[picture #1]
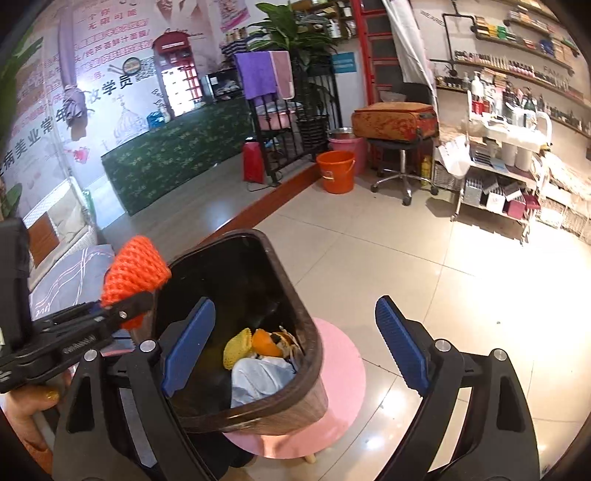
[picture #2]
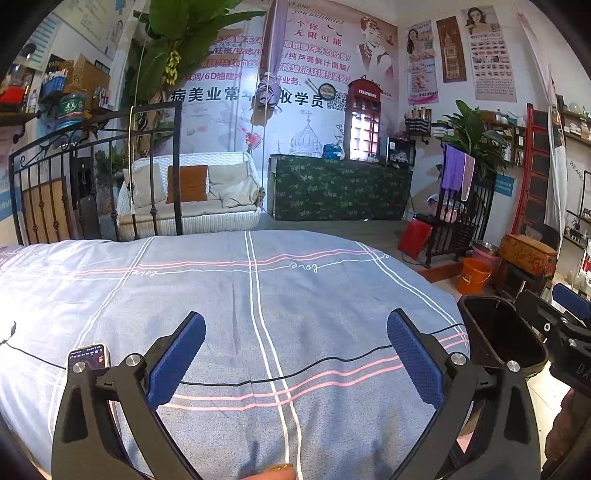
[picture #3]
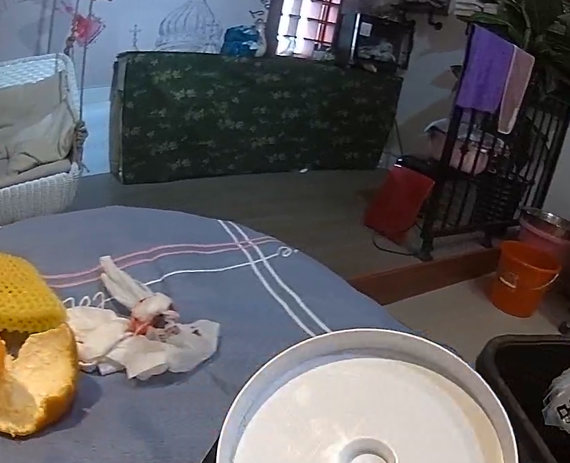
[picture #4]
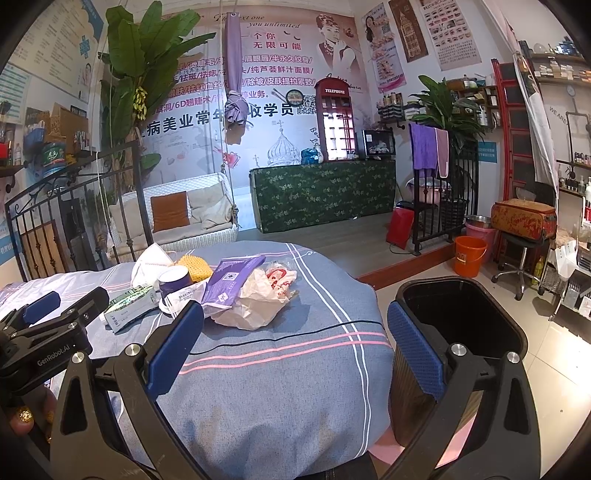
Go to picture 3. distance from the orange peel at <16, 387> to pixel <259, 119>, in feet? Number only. 7.9
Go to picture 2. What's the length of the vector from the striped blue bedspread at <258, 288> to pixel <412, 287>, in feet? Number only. 1.0
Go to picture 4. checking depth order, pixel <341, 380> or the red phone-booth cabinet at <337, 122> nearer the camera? pixel <341, 380>
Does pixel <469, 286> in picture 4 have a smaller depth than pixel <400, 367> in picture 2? No
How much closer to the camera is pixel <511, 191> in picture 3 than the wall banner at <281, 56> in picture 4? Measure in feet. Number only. 1.4
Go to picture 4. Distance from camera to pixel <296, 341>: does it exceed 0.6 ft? Yes
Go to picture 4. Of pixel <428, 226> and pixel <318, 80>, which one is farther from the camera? pixel <318, 80>
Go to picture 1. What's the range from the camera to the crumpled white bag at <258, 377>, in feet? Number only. 1.0
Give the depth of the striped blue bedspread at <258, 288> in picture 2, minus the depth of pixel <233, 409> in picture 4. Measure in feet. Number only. 0.8
